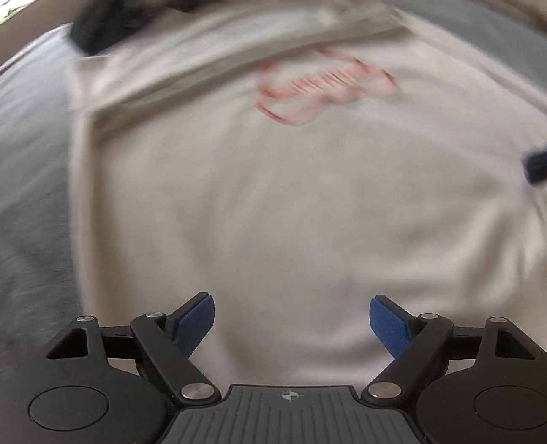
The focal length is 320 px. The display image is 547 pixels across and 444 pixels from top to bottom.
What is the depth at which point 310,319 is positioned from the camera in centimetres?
16.0

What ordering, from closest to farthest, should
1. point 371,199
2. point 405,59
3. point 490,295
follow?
point 490,295, point 371,199, point 405,59

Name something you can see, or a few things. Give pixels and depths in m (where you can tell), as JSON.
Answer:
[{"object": "grey bed cover", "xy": [7, 201]}, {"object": "white T-shirt", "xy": [290, 201], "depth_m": 0.201}]

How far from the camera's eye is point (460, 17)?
0.37 meters

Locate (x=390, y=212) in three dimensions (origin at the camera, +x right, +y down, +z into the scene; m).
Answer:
(0.072, -0.006, 0.188)

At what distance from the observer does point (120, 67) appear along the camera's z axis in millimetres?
336

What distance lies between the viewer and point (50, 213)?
230mm

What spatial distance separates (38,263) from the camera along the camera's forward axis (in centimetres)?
20.3

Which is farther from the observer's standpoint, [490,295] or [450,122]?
[450,122]

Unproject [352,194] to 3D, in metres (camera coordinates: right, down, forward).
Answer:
(0.050, -0.017, 0.198)

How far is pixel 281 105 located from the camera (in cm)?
25.4

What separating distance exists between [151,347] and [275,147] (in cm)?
17.9

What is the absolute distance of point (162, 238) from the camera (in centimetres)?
19.9

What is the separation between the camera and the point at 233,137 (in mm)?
240

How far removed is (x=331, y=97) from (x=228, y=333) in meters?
0.20

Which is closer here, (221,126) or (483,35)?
(221,126)

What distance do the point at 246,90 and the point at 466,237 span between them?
219 mm

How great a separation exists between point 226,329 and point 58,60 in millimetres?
657
